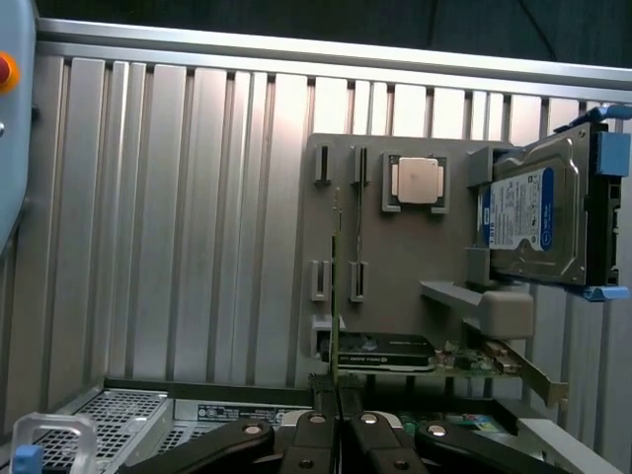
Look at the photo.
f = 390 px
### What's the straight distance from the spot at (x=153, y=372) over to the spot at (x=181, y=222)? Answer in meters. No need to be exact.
approx. 0.15 metres

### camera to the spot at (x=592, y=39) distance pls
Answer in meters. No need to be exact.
approx. 1.30 metres

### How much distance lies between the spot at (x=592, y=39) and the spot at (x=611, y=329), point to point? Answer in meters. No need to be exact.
approx. 1.34 metres

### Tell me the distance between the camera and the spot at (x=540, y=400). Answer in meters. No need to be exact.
approx. 0.39 metres

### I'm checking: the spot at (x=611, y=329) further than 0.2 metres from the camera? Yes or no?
yes

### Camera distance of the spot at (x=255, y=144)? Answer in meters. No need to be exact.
approx. 0.38 metres

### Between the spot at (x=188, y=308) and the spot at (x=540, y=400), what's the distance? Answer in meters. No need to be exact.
approx. 0.37 metres

